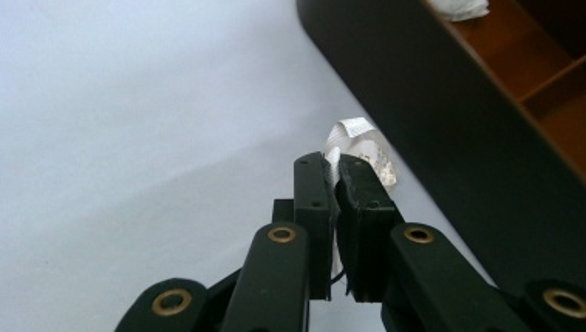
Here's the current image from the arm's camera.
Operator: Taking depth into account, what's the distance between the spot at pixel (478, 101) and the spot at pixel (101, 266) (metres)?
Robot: About 0.139 m.
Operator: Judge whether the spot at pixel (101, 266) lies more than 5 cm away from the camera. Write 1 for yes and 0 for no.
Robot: 1
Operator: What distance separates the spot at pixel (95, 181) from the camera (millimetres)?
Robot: 132 mm or so.
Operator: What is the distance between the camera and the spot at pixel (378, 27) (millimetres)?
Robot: About 122 mm from the camera.
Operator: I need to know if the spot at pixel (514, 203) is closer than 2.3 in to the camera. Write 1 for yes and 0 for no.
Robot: 0
